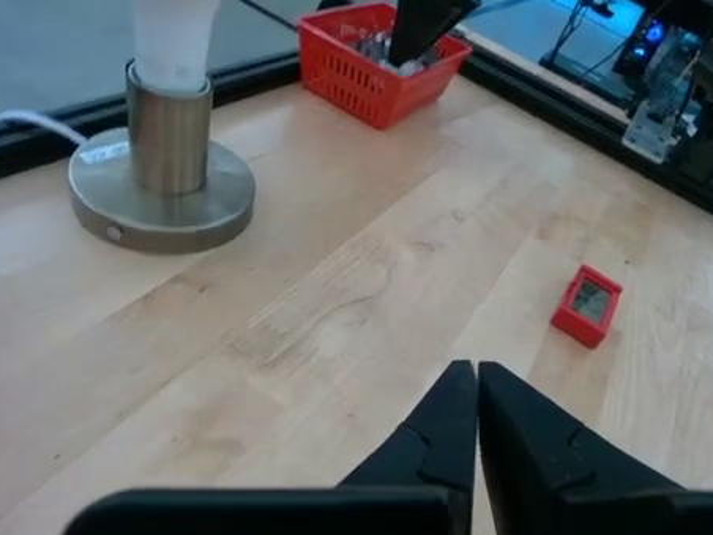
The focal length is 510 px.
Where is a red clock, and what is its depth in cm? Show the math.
Position in the image: (586, 310)
Edge pixels: (565, 295), (610, 318)
Span in the image = sqrt((610 - 565)**2 + (318 - 295)**2) = 51 px
Actual span ~ 3.4 cm
Distance from the camera = focal length * actual span / span in the image = 510 * 3.4 / 51 = 34.0 cm
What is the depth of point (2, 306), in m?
0.226
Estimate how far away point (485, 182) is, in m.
0.447
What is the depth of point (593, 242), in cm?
43.5
